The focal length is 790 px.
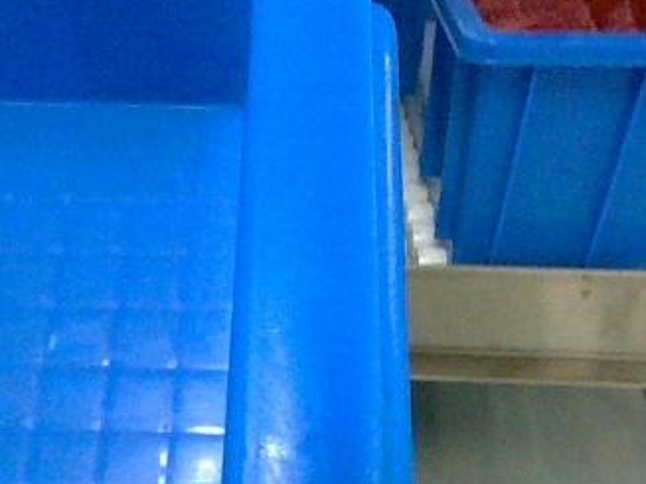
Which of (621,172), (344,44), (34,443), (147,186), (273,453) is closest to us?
(273,453)

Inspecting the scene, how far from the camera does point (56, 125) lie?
0.29m

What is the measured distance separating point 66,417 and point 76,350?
0.92 inches

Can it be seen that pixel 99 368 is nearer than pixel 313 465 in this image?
No

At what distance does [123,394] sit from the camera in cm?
24.3

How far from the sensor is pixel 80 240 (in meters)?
0.27

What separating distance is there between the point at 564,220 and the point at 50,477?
415 mm

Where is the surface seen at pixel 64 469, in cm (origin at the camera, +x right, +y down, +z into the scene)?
(-7.8, 6.9, 22.8)

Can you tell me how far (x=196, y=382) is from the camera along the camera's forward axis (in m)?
0.25

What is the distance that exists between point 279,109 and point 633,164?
1.561 ft

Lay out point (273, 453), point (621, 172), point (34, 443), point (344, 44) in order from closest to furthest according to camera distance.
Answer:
point (273, 453), point (344, 44), point (34, 443), point (621, 172)

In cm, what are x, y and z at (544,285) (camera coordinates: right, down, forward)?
(15.4, 3.2, 57.5)

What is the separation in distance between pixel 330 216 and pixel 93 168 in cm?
21.5

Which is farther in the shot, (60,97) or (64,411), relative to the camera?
(60,97)

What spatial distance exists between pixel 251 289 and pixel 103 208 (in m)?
0.20

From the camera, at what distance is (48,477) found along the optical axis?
226mm

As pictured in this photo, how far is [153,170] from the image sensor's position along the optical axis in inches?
11.33

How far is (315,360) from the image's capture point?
0.273ft

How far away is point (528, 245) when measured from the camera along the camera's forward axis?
0.57 meters

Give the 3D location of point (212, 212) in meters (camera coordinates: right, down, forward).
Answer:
(-0.039, -0.010, 0.280)

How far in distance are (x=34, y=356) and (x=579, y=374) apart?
47.6 centimetres

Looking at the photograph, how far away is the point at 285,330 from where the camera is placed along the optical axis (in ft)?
0.28
